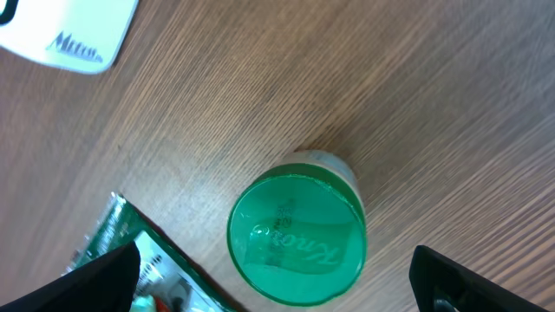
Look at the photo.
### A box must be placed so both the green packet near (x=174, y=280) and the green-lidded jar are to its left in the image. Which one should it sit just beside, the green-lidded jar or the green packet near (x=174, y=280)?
the green-lidded jar

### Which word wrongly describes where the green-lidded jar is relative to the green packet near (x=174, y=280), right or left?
left

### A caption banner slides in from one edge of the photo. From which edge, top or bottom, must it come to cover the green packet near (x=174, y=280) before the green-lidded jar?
bottom

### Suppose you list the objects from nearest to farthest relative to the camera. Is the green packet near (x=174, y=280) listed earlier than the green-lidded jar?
no

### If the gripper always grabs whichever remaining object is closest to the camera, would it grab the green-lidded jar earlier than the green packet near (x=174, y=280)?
yes

